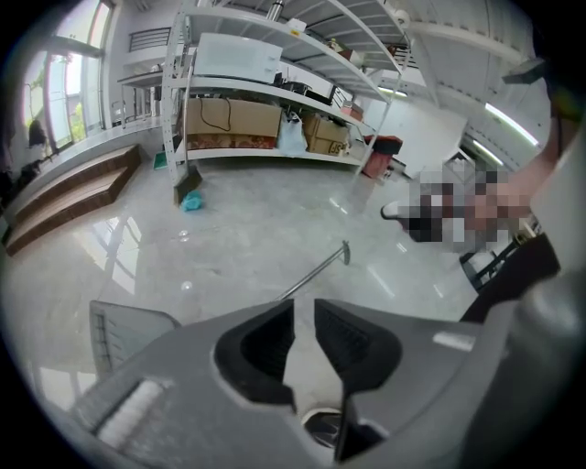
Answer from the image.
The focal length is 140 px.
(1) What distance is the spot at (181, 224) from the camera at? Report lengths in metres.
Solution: The depth is 0.496 m.
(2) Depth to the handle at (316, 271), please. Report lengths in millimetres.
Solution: 507 mm from the camera.
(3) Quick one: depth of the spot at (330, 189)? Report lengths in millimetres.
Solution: Roughly 1089 mm from the viewpoint.
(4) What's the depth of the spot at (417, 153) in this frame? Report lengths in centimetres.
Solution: Its depth is about 324.7 cm.
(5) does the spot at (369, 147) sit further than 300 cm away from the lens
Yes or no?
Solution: No.
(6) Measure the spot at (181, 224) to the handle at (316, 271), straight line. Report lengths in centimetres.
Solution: The distance is about 60.2 cm.
